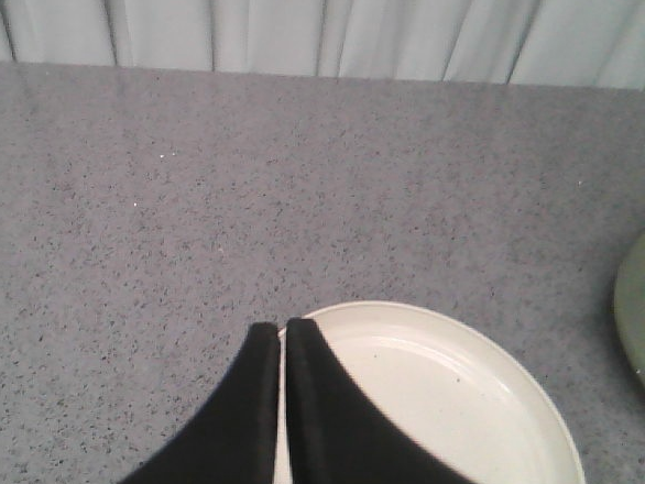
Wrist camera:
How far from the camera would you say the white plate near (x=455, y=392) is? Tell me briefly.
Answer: About 35.2 cm.
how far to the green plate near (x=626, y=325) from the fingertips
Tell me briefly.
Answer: About 33.3 cm from the green plate near (x=626, y=325).
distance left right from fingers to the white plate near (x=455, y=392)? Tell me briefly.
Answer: About 11.4 cm to the right, I think.
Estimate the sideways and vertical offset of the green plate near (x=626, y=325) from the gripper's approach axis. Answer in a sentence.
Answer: Shift 23.0 cm to the right and 12.5 cm down.
